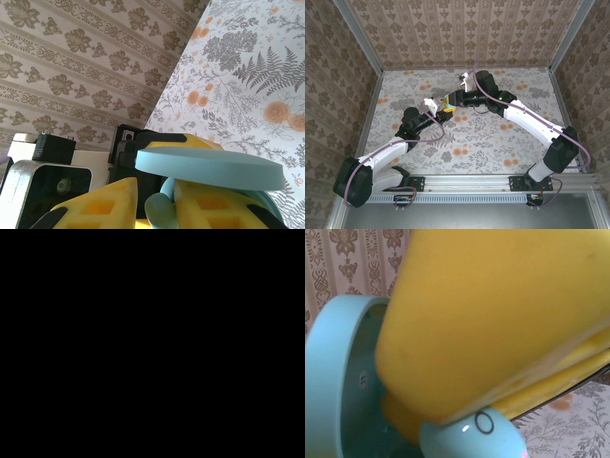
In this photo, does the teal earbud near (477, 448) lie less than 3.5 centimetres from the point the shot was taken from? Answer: No
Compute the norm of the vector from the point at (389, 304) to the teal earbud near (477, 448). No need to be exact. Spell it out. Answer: Three centimetres
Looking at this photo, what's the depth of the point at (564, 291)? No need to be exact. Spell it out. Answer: Four centimetres
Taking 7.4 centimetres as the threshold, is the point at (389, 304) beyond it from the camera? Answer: No
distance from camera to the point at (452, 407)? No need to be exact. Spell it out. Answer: Four centimetres
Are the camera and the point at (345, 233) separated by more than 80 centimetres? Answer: No
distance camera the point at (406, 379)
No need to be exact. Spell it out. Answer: Four centimetres
